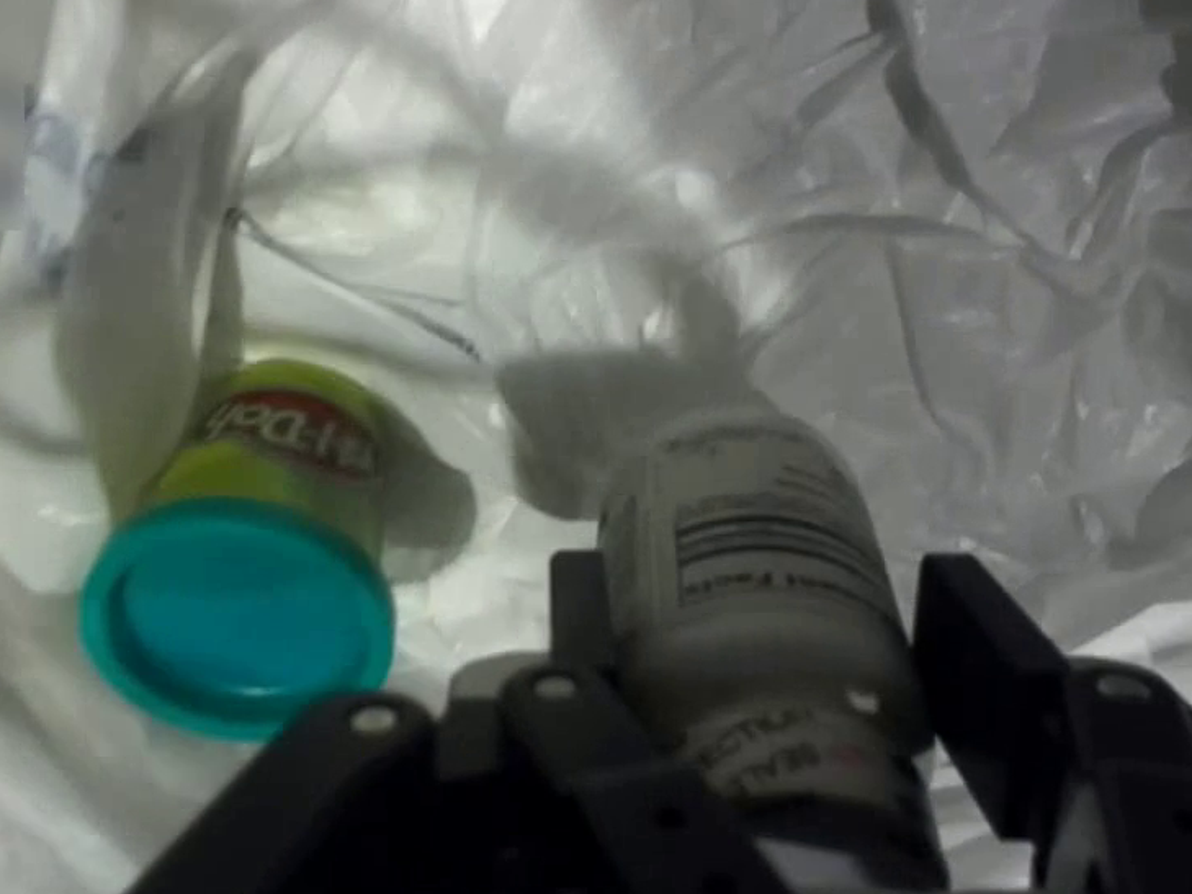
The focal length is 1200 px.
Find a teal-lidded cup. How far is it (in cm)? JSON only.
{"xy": [239, 612], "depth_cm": 18.5}
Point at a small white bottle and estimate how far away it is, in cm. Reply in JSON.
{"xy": [734, 520], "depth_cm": 15.0}
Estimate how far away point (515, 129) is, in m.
0.188
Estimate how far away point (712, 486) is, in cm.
15.6
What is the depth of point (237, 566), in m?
0.180
